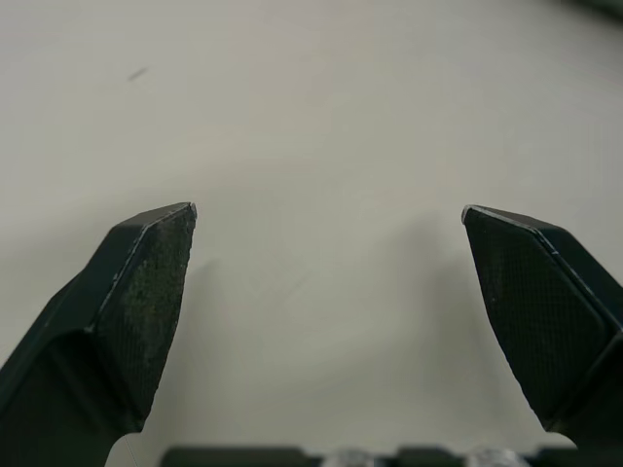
Input: Judging by depth only, is the point at (471, 237) nearer to the viewer than the point at (134, 257)?
Output: No.
Input: How far is the point at (134, 257) to the point at (471, 237)? No need to be exact.
Output: 78 mm.
Input: What's the straight distance from the point at (326, 277) over to the point at (552, 253)? No need to be exact.
Output: 65 mm.
